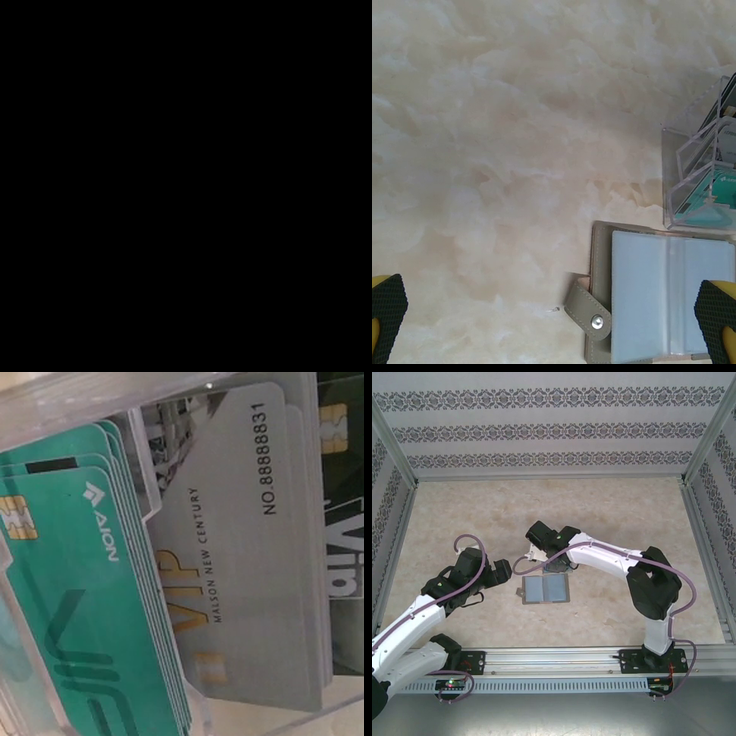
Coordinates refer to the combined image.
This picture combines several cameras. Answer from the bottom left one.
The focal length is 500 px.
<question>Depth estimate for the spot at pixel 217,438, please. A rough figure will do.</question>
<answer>11 cm.</answer>
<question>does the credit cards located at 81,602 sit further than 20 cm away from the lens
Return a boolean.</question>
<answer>False</answer>
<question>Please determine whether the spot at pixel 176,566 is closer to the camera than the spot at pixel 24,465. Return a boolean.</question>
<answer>False</answer>
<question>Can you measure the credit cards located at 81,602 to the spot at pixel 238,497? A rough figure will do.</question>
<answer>4 cm.</answer>
